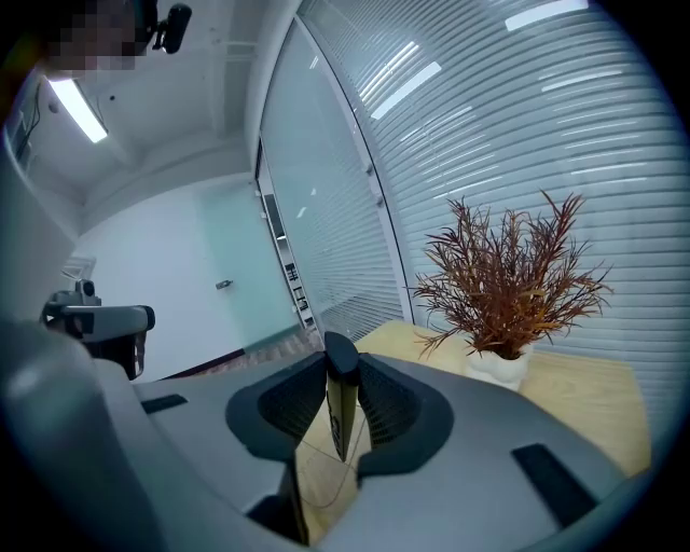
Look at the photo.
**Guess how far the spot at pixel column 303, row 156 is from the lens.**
27.5 inches

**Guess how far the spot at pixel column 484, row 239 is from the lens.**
7.3 inches

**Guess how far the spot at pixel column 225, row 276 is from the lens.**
73.7 inches

